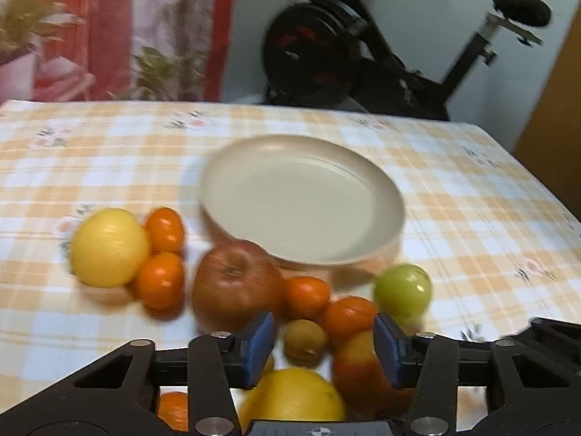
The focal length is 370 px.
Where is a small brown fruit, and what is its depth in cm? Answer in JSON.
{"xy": [305, 339], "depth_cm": 22.6}
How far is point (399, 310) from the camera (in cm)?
25.5
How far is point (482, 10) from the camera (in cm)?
114.0
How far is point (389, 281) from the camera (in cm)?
26.0
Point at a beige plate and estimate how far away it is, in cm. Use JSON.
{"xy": [302, 200], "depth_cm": 35.9}
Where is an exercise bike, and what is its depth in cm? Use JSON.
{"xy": [378, 48], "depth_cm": 120.4}
